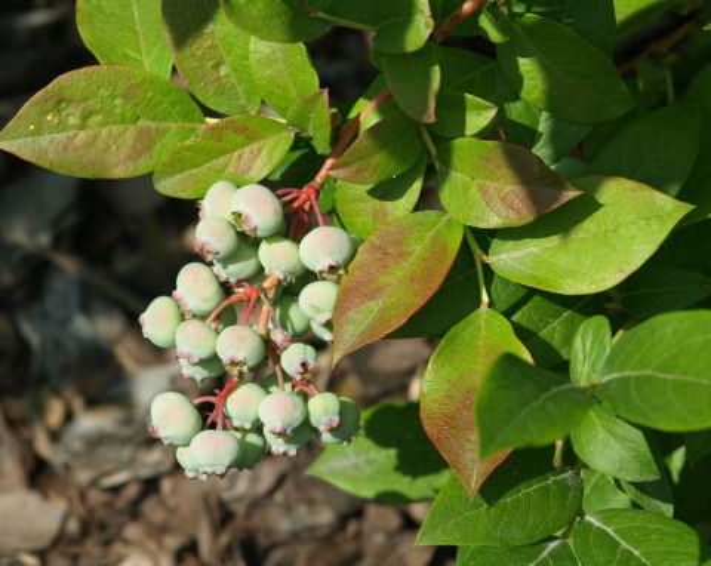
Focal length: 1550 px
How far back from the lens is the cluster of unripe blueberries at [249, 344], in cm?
31.9 cm

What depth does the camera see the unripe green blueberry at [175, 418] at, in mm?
330 mm

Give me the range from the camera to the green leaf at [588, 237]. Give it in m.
0.323 m

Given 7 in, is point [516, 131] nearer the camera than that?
No

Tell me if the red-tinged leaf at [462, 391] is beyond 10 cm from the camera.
Yes

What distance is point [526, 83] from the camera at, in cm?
33.8 cm

